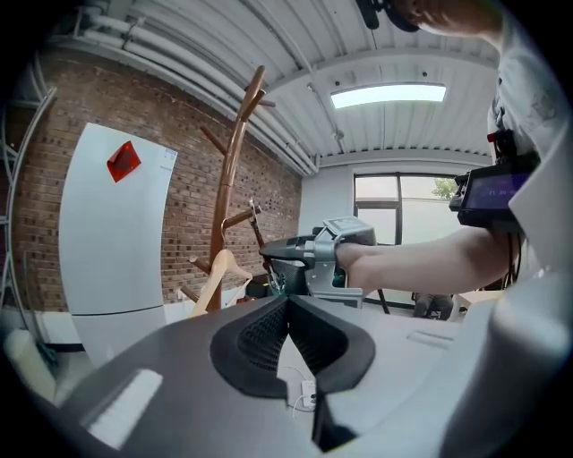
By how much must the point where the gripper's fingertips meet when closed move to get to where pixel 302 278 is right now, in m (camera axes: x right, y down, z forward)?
(0.017, 0.023, 0.086)

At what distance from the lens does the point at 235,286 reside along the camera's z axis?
1617 millimetres

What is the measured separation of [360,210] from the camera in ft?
8.421

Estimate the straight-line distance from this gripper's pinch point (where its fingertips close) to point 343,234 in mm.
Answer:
108

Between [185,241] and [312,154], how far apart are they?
2.739 m

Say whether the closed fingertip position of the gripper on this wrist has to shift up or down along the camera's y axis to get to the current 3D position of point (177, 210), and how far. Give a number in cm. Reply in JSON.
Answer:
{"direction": "up", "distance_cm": 21.6}

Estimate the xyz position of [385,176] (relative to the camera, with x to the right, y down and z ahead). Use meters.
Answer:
(2.043, -1.066, 2.299)

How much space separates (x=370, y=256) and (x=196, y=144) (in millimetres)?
1642

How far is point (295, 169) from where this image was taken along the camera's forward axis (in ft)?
8.843

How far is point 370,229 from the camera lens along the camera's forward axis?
0.179 m

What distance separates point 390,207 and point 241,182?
106.13 inches

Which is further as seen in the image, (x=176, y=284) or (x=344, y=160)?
(x=344, y=160)

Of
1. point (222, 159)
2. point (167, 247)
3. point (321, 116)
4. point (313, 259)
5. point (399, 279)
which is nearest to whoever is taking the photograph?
point (399, 279)

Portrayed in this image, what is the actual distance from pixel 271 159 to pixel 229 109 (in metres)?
1.026

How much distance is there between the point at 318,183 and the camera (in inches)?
111.96

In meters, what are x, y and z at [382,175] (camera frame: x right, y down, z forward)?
(1.995, -1.088, 2.323)

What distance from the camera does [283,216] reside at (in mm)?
2452

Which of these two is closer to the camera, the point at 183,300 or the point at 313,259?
the point at 313,259

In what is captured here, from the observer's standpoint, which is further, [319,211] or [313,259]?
[319,211]

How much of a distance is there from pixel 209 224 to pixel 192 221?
188mm

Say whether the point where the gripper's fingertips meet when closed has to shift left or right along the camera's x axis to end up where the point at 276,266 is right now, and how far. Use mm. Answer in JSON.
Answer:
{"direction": "left", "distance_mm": 24}

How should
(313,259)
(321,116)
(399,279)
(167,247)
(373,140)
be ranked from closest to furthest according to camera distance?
(399,279) < (313,259) < (167,247) < (321,116) < (373,140)

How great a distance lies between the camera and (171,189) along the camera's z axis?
0.966m

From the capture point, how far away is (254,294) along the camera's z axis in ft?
5.334

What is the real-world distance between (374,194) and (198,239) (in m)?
3.054

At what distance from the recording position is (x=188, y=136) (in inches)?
39.53

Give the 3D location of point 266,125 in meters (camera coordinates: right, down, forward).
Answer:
(-0.251, -1.336, 1.490)
